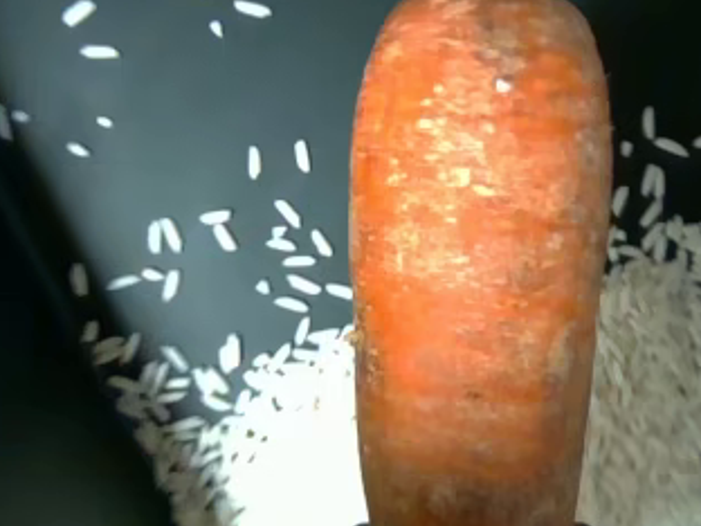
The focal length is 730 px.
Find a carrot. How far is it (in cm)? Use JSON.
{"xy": [484, 115], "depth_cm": 6.6}
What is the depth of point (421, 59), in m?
0.068
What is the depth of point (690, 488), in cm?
16.6
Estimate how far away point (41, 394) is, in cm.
14.0
